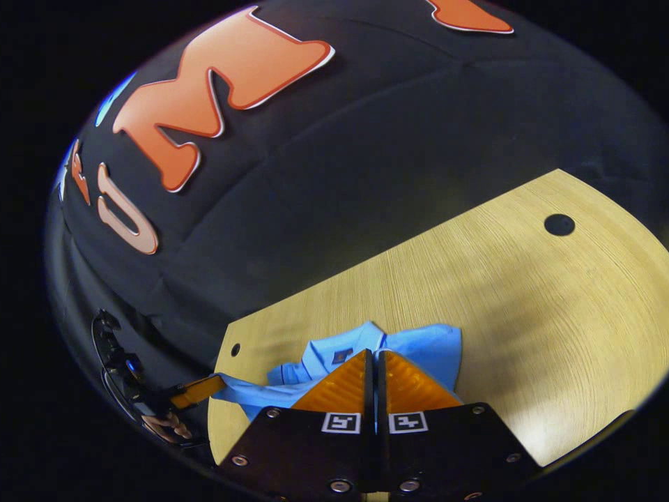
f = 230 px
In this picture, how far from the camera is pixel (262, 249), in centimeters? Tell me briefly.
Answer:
Pixel (262, 249) lies at roughly 42.1 centimeters from the camera.
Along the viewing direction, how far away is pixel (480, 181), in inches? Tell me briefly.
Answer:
From the lens, pixel (480, 181) is about 11.9 inches away.
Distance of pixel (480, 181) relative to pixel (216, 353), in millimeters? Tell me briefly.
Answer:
Going straight from pixel (216, 353) to pixel (480, 181) covers 1016 millimeters.
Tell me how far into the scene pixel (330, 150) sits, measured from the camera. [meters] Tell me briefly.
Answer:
The range from the camera to pixel (330, 150) is 0.275 meters.
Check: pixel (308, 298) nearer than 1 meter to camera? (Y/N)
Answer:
Y
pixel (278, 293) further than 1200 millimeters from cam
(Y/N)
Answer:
N
